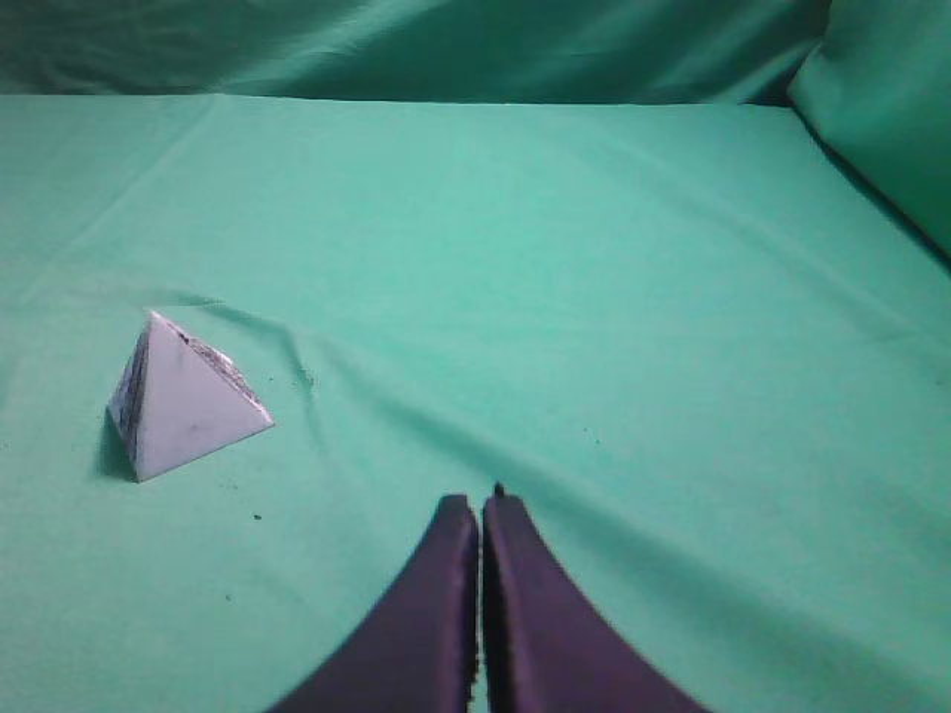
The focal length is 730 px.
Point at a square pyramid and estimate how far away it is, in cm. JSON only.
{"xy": [179, 401], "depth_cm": 31.5}
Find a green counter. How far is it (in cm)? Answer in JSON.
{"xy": [624, 297], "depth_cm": 40.7}
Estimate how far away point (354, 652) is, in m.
0.073
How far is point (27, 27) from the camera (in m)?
0.742
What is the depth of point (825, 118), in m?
0.557
